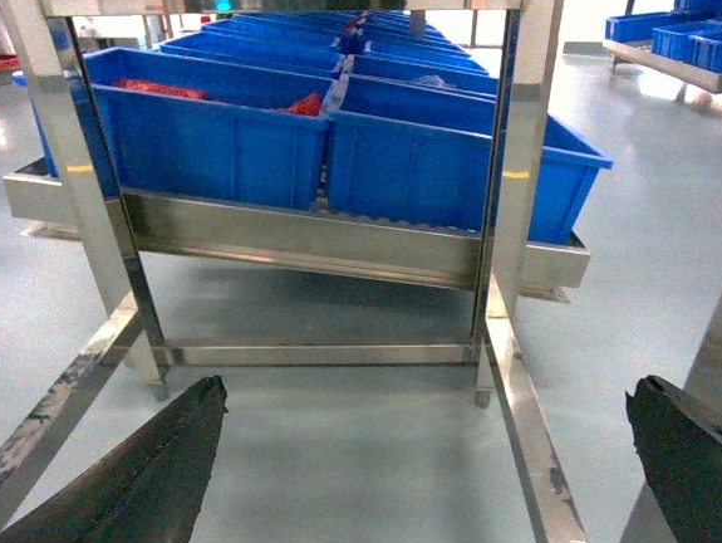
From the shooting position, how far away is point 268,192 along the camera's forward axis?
88.2 cm

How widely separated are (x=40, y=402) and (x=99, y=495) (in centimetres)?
69.0

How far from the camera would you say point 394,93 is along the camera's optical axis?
1124 millimetres

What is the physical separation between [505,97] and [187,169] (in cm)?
52.7

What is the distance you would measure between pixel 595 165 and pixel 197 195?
0.686 m

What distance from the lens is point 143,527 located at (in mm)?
76

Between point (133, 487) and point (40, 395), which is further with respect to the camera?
point (40, 395)

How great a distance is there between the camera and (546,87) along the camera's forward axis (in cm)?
61.8

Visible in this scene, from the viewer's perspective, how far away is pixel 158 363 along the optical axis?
885 mm

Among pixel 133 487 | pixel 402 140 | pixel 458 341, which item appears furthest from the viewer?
pixel 458 341

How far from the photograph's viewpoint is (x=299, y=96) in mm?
1111

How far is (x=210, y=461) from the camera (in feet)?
0.320

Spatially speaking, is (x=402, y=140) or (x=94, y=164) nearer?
(x=94, y=164)

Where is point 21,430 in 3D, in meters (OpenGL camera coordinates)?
(-0.398, -0.187, -0.601)

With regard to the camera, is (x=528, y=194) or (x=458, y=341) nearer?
(x=528, y=194)

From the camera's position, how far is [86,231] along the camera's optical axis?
800mm

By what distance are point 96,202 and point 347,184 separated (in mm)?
385

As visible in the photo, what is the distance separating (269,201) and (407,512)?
0.550 metres

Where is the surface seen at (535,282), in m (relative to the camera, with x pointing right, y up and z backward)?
(0.316, -0.020, -0.900)

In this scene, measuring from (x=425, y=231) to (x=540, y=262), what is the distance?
0.704 feet

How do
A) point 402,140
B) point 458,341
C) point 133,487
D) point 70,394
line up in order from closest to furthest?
point 133,487, point 70,394, point 402,140, point 458,341

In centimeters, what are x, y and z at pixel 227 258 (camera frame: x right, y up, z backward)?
(-23.3, 2.3, -89.2)

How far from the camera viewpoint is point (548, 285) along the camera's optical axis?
903 mm
